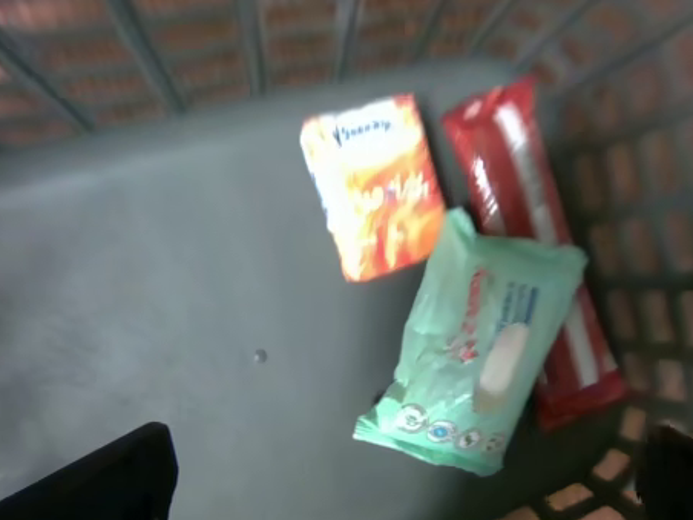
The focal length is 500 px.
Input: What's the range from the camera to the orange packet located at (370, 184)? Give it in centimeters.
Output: 21.9 cm
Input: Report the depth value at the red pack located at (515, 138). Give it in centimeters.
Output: 25.1 cm
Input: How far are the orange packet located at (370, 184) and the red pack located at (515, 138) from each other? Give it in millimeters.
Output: 83 mm
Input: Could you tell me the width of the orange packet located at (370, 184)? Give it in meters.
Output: 0.053 m
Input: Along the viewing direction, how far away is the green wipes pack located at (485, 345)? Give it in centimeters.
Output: 23.1 cm
